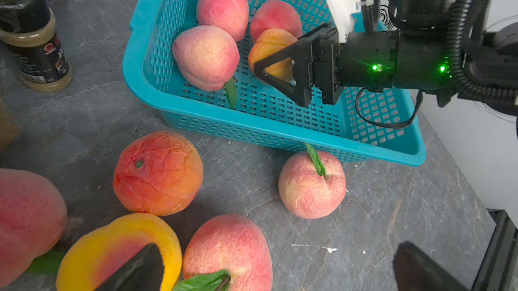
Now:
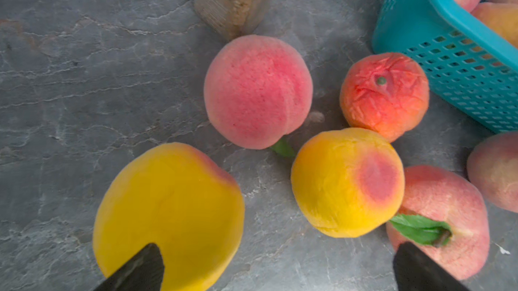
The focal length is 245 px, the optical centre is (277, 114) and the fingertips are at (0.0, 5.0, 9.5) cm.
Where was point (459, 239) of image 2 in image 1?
[236, 280]
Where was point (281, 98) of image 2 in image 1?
out of view
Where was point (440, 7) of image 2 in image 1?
[151, 104]
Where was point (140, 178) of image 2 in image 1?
out of view
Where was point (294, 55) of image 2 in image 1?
out of view
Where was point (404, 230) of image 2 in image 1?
out of view
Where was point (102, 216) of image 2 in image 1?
out of view
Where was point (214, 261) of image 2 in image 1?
out of view
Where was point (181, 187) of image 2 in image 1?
out of view
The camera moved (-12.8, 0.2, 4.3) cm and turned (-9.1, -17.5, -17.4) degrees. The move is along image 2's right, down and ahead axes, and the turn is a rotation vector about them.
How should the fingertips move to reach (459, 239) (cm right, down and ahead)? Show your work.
In image 1: (236, 280)
Lens distortion: small
Corrected for the turn = (236, 280) rotated by (9.1, 17.5, 17.4) degrees = (273, 218)
Parallax in x = 273 - 459 = -186 px
Pixels from centre = 273 - 277 = -4 px
Depth = (focal length * move right - pixels from centre * move ahead) / parallax = (245 * (-12.8) - (-4) * 4.3) / (-186) = (-3136 - (-17.2)) / (-186) = -3118.8 / (-186) = 16.8 cm
Right of the camera ~ 12.5 cm
Down from the camera ~ 8.0 cm
Offset = (right, down, depth) - fingertips = (12.5, 8.0, 16.8) - (0.0, 5.0, 9.5) = (12.5, 3.0, 7.3) cm
Between the fingers? no
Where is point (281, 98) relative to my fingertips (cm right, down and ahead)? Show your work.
In image 1: out of view, so can't triangulate
Depth by eye ~ 14.3 cm
Right of the camera = (x - centre x) * depth / focal length = (281 - 277) * 14.3 / 245 = 0.2 cm
Down from the camera = (y - centre y) * depth / focal length = (98 - 114) * 14.3 / 245 = -0.9 cm
Offset = (right, down, depth) - fingertips = (0.2, -0.9, 14.3) - (0.0, 5.0, 9.5) = (0.2, -5.9, 4.8) cm
Between the fingers? no
